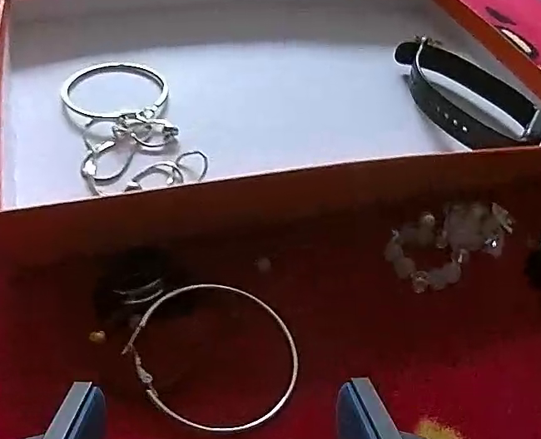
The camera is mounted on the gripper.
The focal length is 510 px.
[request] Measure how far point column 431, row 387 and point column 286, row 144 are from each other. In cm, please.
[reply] 11.8 cm
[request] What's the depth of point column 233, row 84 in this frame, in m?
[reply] 0.245 m
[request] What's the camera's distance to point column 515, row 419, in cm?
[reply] 15.3 cm
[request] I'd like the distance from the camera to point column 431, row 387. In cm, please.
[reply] 15.6 cm
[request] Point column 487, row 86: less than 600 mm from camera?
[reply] Yes
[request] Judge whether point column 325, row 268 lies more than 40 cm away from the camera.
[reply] No
